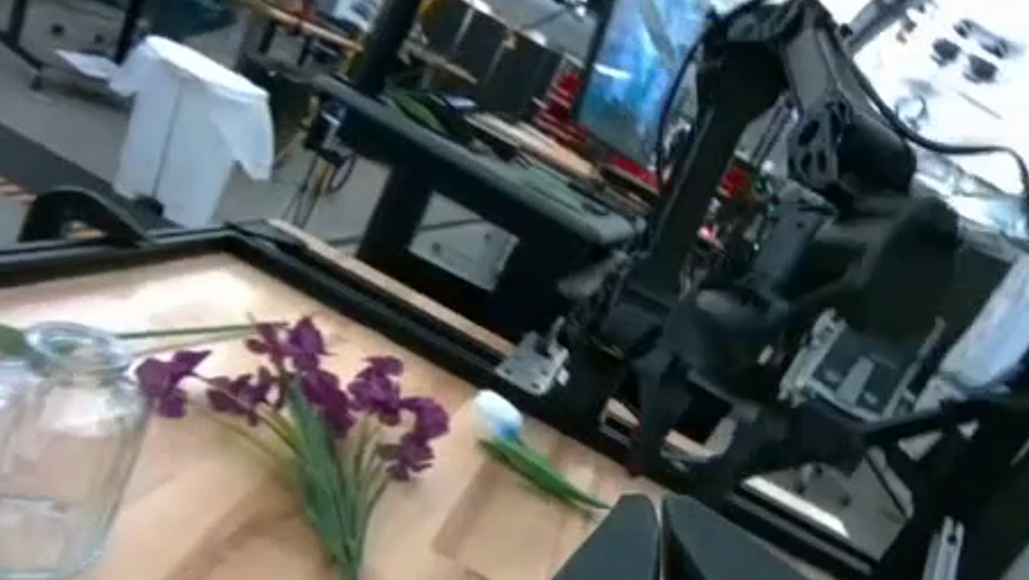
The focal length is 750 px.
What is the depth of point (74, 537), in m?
0.30
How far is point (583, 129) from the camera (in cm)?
99.7
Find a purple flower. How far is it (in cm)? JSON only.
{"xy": [161, 374], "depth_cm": 44.2}
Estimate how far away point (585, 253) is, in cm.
103.8
